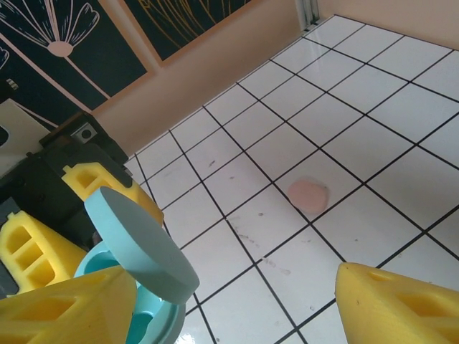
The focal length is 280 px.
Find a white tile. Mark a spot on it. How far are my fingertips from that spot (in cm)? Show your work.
Where the fingertips would meet: pixel (235, 279), depth ≈ 9.3 cm
White tile: pixel (419, 184), depth ≈ 38.6 cm
Ahead = object depth − fingertip depth = 38.6 − 9.3 = 29.3 cm
Right of the fingertips ≈ 26.0 cm
Down from the fingertips ≈ -2.1 cm
Total distance = √(ahead² + right² + down²) = √(29.3² + 26.0² + (-2.1)²) = 39.2 cm
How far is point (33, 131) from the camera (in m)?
0.167
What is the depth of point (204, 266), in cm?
43.9
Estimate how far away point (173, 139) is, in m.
0.656
